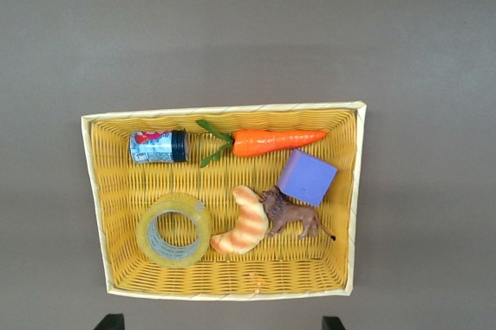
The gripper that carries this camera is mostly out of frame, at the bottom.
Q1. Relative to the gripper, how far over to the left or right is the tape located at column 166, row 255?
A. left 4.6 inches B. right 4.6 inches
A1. A

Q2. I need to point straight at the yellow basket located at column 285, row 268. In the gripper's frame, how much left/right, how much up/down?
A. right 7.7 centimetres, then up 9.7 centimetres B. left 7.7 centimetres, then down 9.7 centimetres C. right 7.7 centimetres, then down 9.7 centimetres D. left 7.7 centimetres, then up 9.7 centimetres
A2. C

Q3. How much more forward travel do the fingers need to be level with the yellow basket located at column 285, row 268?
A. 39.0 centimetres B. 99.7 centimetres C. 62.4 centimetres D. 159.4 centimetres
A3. A

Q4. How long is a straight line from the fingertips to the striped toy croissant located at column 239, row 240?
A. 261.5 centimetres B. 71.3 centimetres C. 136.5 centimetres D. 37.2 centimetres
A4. D

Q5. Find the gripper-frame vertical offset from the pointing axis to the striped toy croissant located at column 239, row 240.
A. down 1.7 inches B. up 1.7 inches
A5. A

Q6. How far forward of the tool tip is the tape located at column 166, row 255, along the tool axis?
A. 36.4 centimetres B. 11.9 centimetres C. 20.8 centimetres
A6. A

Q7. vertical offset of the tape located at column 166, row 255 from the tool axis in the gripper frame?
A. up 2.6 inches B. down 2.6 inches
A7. B

